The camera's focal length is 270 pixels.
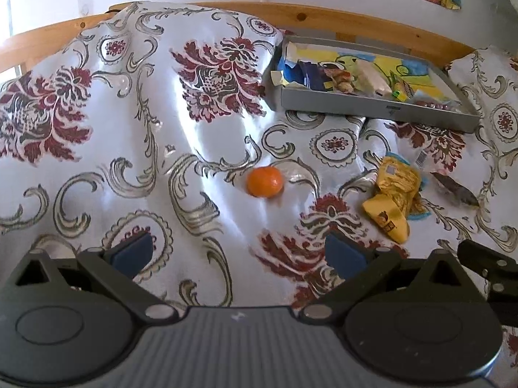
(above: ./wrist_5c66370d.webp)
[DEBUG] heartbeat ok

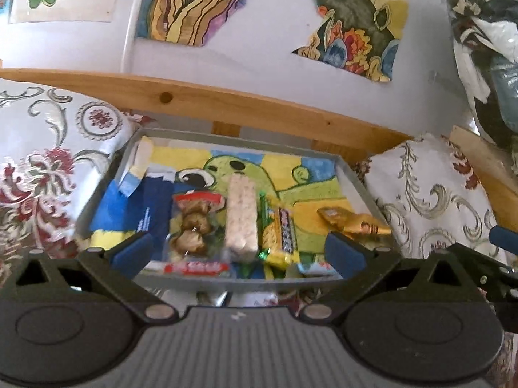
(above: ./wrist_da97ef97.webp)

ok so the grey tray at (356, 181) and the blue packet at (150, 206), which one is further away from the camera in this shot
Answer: the grey tray
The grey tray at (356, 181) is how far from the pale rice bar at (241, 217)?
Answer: 22.8 cm
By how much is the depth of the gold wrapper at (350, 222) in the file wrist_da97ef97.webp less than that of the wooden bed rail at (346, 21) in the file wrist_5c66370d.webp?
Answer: 19.5 cm
